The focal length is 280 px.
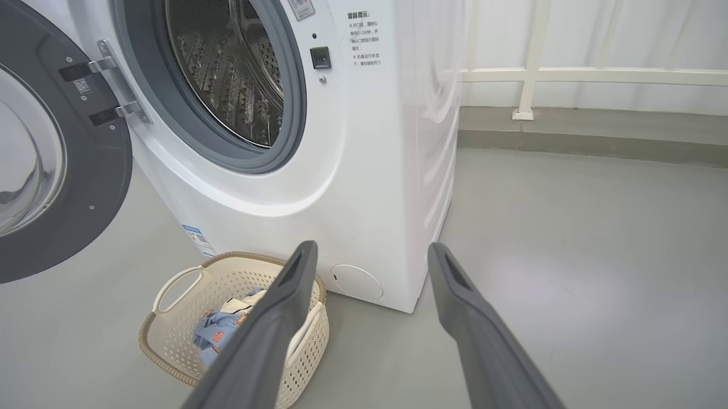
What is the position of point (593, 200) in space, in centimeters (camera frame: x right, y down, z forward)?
(59.9, -0.8, 72.4)

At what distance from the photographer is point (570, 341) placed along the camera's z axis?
449 mm

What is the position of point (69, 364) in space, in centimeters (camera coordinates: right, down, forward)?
(-59.9, 32.8, 53.2)

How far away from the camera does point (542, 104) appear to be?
1085mm

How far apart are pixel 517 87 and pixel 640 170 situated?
46.7 cm

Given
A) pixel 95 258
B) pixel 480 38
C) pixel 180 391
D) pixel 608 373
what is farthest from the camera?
pixel 480 38

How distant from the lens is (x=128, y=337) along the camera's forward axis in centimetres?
57.0

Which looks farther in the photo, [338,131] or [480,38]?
[480,38]

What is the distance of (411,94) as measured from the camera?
0.304 meters

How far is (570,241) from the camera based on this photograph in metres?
0.623

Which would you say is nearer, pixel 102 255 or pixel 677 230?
pixel 677 230

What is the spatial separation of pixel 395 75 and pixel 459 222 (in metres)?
0.531

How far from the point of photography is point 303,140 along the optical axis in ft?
1.250

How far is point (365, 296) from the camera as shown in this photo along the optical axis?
522 mm

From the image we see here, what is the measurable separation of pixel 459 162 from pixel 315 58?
2.529 ft

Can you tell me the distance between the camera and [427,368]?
0.448 metres

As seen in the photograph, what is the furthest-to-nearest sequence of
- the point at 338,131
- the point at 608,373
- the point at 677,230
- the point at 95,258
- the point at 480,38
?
the point at 480,38 > the point at 95,258 > the point at 677,230 > the point at 608,373 > the point at 338,131

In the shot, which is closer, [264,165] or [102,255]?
[264,165]

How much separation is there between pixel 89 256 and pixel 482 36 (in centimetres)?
146.8

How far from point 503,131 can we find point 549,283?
59.4cm

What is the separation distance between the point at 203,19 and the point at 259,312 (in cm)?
62.4

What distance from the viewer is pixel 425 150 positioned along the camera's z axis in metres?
0.405

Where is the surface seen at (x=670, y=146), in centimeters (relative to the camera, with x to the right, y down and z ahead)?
(90.2, -16.6, 78.9)
